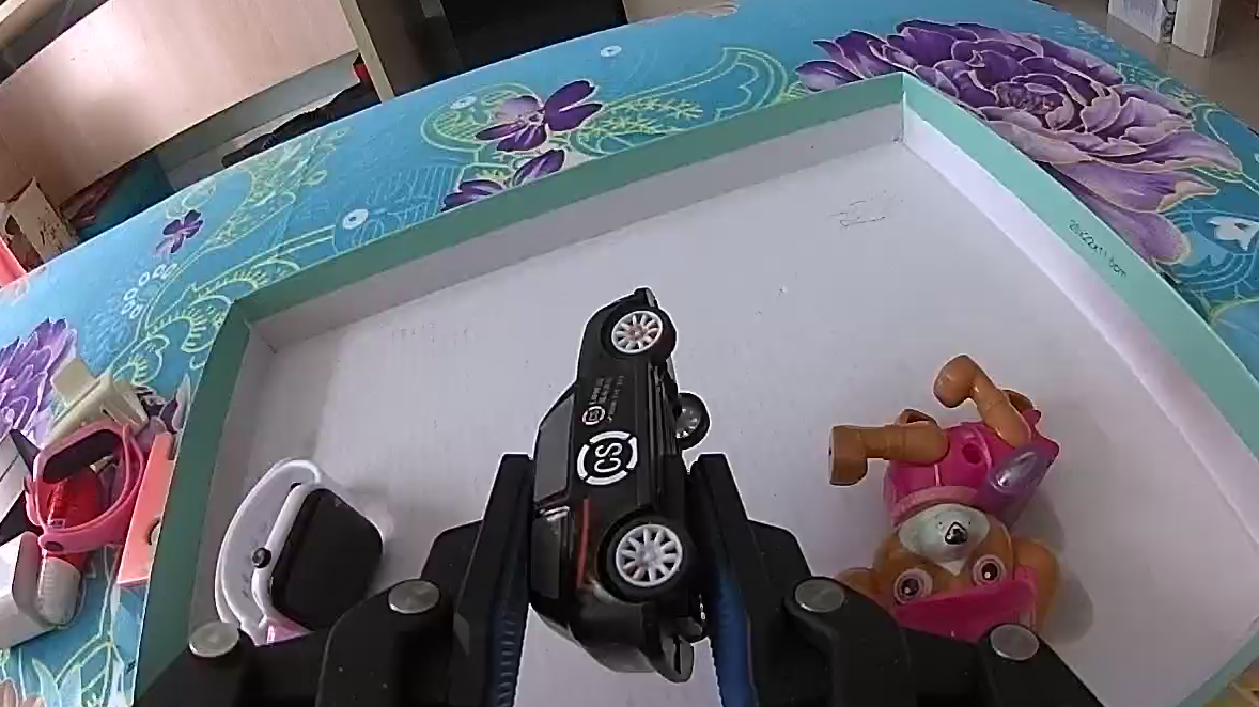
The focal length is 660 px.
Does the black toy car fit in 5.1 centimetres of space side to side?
Yes.

